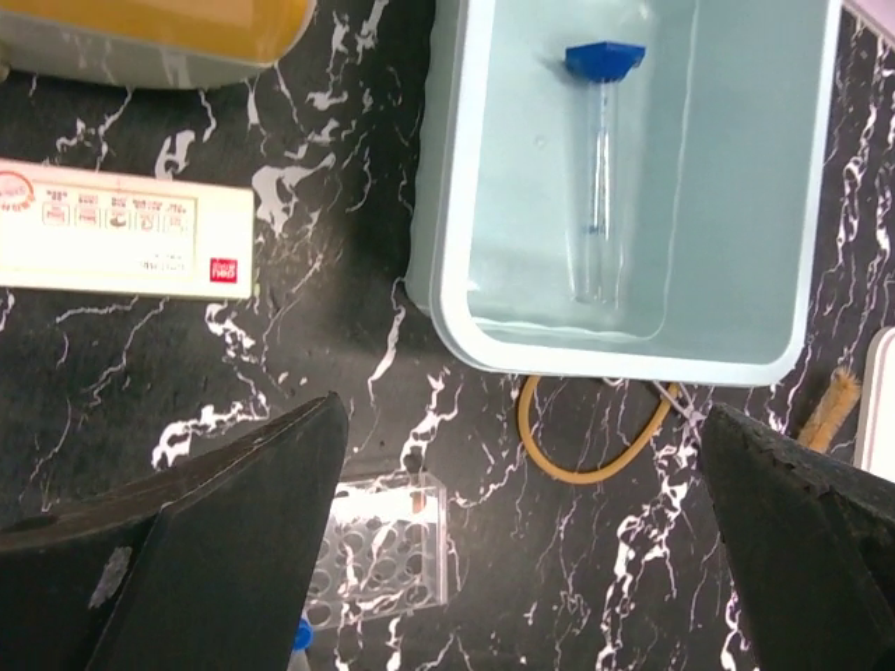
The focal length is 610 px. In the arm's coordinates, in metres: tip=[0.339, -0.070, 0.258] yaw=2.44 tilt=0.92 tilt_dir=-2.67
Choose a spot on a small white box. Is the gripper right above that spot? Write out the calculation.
Small white box: at (80, 229)
Where the gripper would land: (340, 351)
Error right in the picture ~ -0.122 m
Error up in the picture ~ 0.062 m
Picture right, in the arm's axes = (cos(yaw), sin(yaw)) = (cos(2.44), sin(2.44)) = (-0.764, 0.645)
Picture up, in the arm's axes = (-sin(yaw), cos(yaw)) = (-0.645, -0.764)
Move = error right * picture right + error up * picture up = -0.122 * (-0.764, 0.645) + 0.062 * (-0.645, -0.764) = (0.053, -0.126) m
New position = tip + move = (0.339, -0.070) + (0.053, -0.126) = (0.392, -0.196) m
Distance to move = sqrt(0.053**2 + (-0.126)**2) = 0.137 m
Lined up (within 0.02 m)? 0.137 >= 0.02, so no
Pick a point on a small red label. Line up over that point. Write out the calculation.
Small red label: at (224, 266)
Where the gripper would land: (340, 351)
Error right in the picture ~ -0.062 m
Error up in the picture ~ 0.047 m
Picture right, in the arm's axes = (cos(yaw), sin(yaw)) = (cos(2.44), sin(2.44)) = (-0.764, 0.645)
Picture up, in the arm's axes = (-sin(yaw), cos(yaw)) = (-0.645, -0.764)
Move = error right * picture right + error up * picture up = -0.062 * (-0.764, 0.645) + 0.047 * (-0.645, -0.764) = (0.017, -0.076) m
New position = tip + move = (0.339, -0.070) + (0.017, -0.076) = (0.356, -0.146) m
Distance to move = sqrt(0.017**2 + (-0.076)**2) = 0.078 m
Lined up to begin with (within 0.02 m)? 0.078 >= 0.02, so no
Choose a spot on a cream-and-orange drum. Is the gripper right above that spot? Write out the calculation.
Cream-and-orange drum: at (130, 42)
Where the gripper would land: (340, 351)
Error right in the picture ~ -0.094 m
Error up in the picture ~ 0.129 m
Picture right, in the arm's axes = (cos(yaw), sin(yaw)) = (cos(2.44), sin(2.44)) = (-0.764, 0.645)
Picture up, in the arm's axes = (-sin(yaw), cos(yaw)) = (-0.645, -0.764)
Move = error right * picture right + error up * picture up = -0.094 * (-0.764, 0.645) + 0.129 * (-0.645, -0.764) = (-0.011, -0.159) m
New position = tip + move = (0.339, -0.070) + (-0.011, -0.159) = (0.328, -0.229) m
Distance to move = sqrt((-0.011)**2 + (-0.159)**2) = 0.159 m
Lined up (within 0.02 m)? 0.159 >= 0.02, so no
